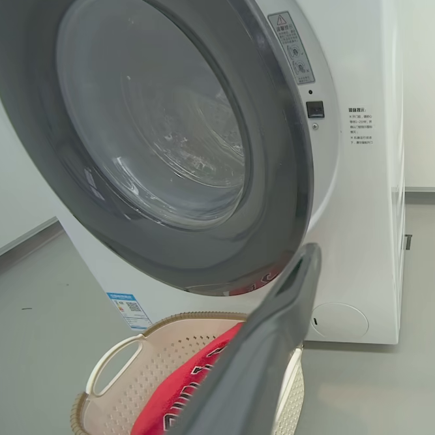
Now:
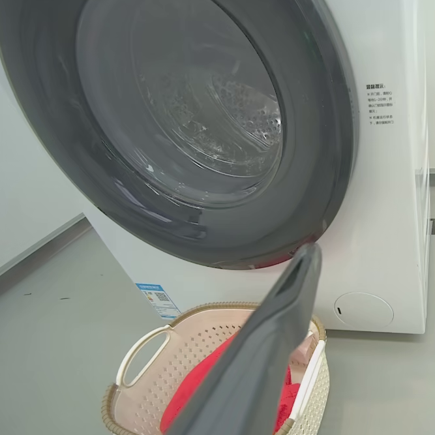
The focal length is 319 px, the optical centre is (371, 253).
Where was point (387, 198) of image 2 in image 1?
[365, 212]
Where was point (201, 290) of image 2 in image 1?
[172, 302]
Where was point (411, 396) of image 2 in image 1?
[384, 405]
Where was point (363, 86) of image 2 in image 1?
[346, 109]
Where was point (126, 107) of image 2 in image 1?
[109, 116]
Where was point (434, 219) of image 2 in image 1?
[408, 235]
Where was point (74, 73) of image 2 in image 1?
[58, 80]
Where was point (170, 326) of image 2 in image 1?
[143, 335]
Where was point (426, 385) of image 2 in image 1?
[399, 395]
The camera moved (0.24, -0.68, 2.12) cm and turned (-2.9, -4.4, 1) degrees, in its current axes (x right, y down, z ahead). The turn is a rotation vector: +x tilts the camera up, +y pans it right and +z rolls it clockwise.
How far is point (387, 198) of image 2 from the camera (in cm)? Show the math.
Match in image 1: (365, 212)
Lens distortion: small
With the camera's turn undone = (365, 212) rotated by (2.9, 4.4, -1) degrees = (389, 195)
Shift in y = 195 − 198 = -3 px, too small to triangulate
Estimated depth ≈ 41.7 cm
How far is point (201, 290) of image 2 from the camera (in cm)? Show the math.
Match in image 1: (172, 302)
Lens distortion: small
With the camera's turn undone = (172, 302) rotated by (2.9, 4.4, -1) degrees = (206, 287)
Shift in x = 206 − 201 = 5 px, too small to triangulate
Estimated depth ≈ 58.8 cm
